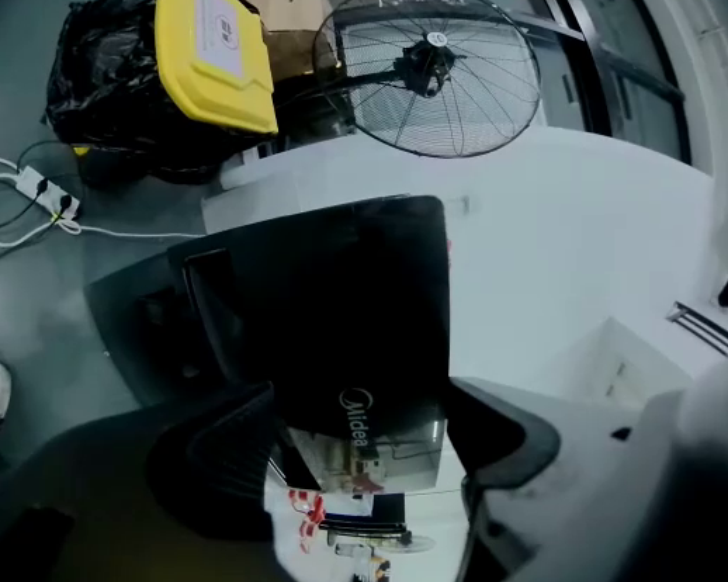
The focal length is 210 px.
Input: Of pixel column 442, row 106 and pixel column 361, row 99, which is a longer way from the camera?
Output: pixel column 361, row 99
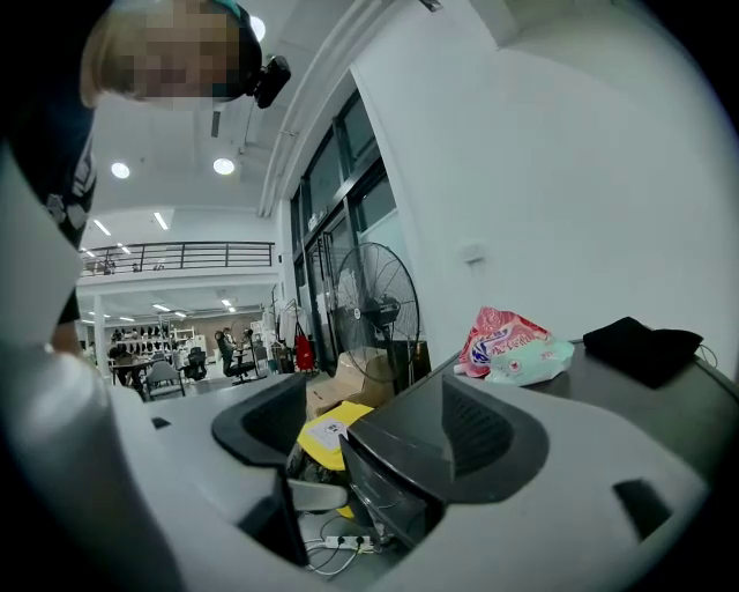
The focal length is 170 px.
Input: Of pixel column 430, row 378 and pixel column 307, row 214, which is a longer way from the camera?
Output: pixel column 307, row 214
